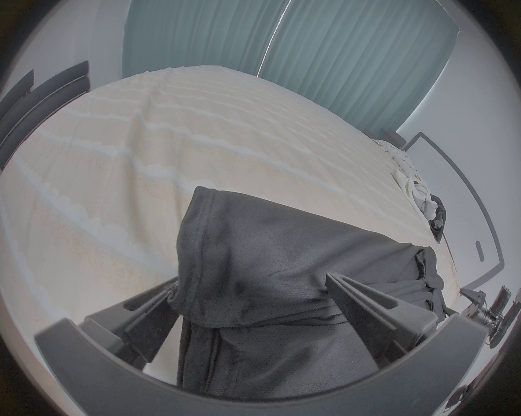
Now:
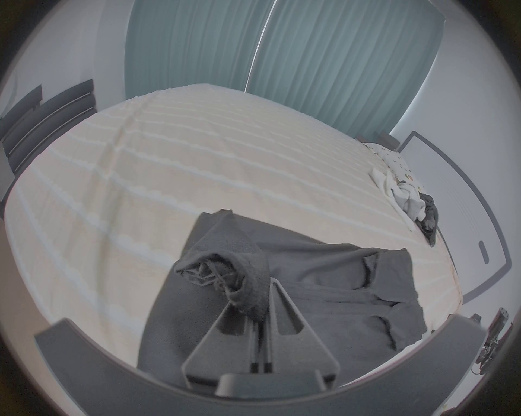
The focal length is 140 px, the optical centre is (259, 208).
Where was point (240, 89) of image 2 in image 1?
[253, 74]
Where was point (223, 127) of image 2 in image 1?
[277, 115]
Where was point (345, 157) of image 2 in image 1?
[372, 156]
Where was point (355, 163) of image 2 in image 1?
[380, 162]
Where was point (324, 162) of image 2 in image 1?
[366, 163]
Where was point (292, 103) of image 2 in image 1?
[305, 92]
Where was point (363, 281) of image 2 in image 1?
[418, 273]
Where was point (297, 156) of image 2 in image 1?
[349, 155]
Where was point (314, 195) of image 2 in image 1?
[377, 199]
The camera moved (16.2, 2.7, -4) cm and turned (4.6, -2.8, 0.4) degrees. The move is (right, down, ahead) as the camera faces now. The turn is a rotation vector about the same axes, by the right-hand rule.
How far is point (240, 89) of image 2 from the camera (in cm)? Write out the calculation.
Same point in image 1: (253, 74)
Lens distortion: too large to triangulate
Estimated depth ≈ 113.9 cm
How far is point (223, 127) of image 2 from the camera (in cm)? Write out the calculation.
Same point in image 1: (277, 115)
Lens distortion: too large to triangulate
Estimated depth ≈ 36.5 cm
